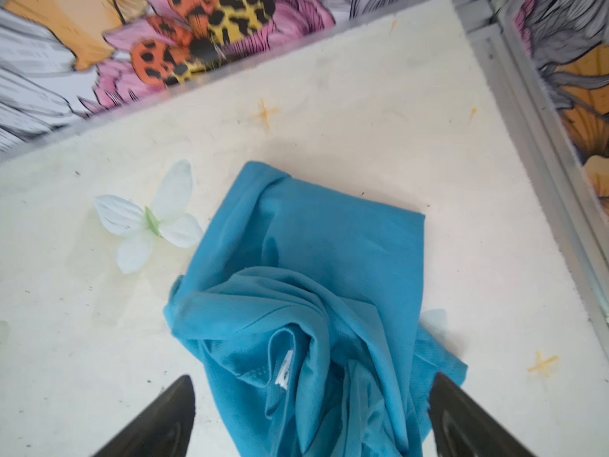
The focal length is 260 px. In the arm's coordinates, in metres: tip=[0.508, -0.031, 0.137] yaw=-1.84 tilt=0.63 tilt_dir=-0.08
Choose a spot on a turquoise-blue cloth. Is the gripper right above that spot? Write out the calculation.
Turquoise-blue cloth: pixel (302, 278)
Where the gripper would land: (318, 361)
Error right in the image ≈ -0.013 m
Error up in the image ≈ 0.039 m
Image right, in the arm's axes = (cos(yaw), sin(yaw)) = (cos(-1.84), sin(-1.84)) = (-0.266, -0.964)
Image up, in the arm's axes = (-sin(yaw), cos(yaw)) = (0.964, -0.266)
Move = error right × image right + error up × image up = -0.013 × (-0.266, -0.964) + 0.039 × (0.964, -0.266) = (0.041, 0.002) m
New position = tip + move = (0.508, -0.031) + (0.041, 0.002) = (0.549, -0.029) m
Length of the move = √(0.041² + 0.002²) = 0.041 m
Lined up (within 0.02 m)? 0.041 ≥ 0.02, so no
